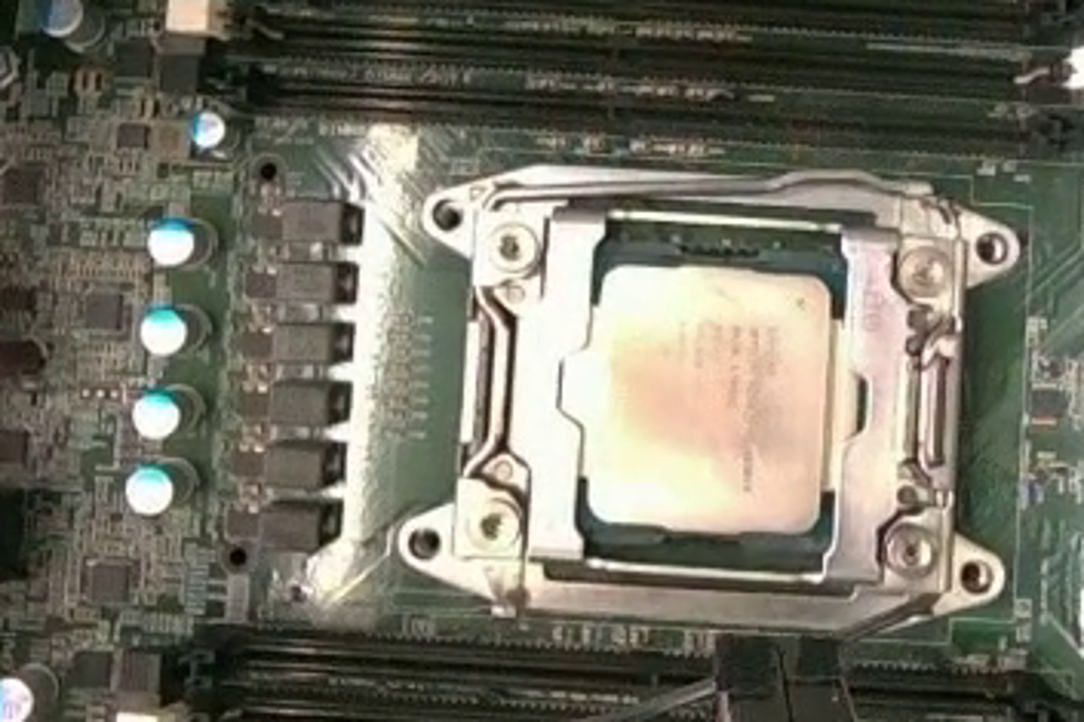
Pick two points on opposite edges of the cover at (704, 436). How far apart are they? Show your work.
True size ≈ 7.7 cm
Edges: (697, 629), (714, 175)
Apparent size = sqrt((714 - 697)^2 + (629 - 175)^2) = 454 px
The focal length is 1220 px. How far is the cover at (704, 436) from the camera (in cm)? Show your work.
Distance from the camera = focal length * true size / apparent size = 1220 * 7.7 / 454 = 20.7 cm
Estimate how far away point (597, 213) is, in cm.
20.5
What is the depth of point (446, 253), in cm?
21.0
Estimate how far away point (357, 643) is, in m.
0.204
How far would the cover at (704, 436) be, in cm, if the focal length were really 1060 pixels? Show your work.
Distance from the camera = focal length * true size / apparent size = 1060 * 7.7 / 454 = 18.0 cm
